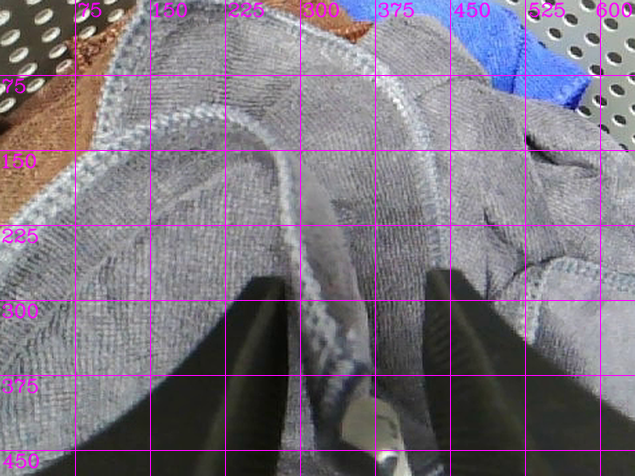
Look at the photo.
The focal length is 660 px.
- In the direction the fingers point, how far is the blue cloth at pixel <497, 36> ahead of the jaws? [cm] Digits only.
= 14.0
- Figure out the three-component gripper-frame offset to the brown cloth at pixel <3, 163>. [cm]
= left by 8.8, up by 0.8, forward by 5.8
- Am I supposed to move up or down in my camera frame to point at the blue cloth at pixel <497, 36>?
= up
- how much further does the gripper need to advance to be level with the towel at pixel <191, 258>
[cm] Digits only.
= 2.8
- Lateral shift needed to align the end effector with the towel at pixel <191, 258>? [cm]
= left by 3.4
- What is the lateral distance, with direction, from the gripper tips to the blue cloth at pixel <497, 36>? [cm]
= right by 5.8
